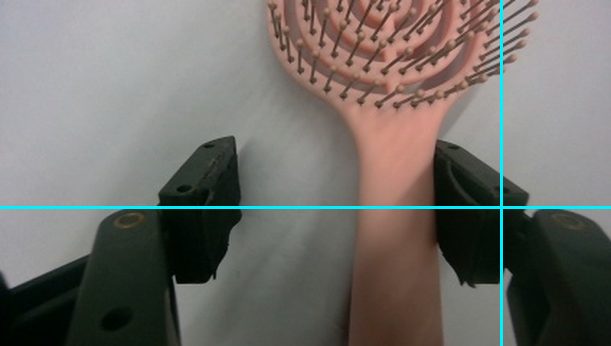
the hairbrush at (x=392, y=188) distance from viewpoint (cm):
8
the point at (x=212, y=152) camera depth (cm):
9
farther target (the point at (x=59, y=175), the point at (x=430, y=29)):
point at (x=59, y=175)
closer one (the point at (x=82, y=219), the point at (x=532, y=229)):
point at (x=532, y=229)
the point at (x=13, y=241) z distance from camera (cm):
10
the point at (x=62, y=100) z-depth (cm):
10
